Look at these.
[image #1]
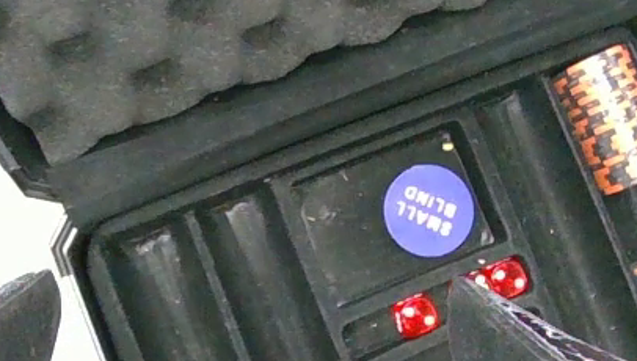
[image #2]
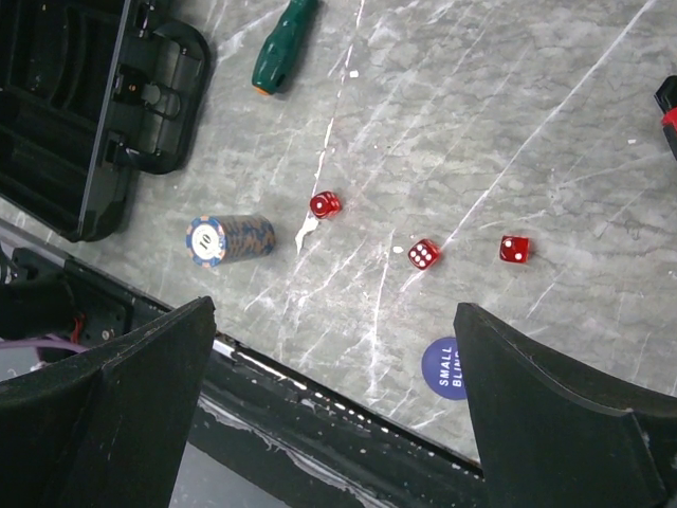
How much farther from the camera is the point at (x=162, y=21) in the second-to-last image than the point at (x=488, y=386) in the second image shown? 6 inches
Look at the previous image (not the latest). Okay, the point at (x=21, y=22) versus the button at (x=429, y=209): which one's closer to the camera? the point at (x=21, y=22)
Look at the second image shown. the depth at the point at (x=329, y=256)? around 15 inches
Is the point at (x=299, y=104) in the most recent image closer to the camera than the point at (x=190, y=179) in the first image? no
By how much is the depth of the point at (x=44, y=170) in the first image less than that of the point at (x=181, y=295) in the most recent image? 7 inches
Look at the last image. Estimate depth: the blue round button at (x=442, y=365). around 14 inches
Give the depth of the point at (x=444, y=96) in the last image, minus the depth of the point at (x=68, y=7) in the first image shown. 3 inches
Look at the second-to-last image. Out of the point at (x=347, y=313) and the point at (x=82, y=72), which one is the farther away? the point at (x=347, y=313)
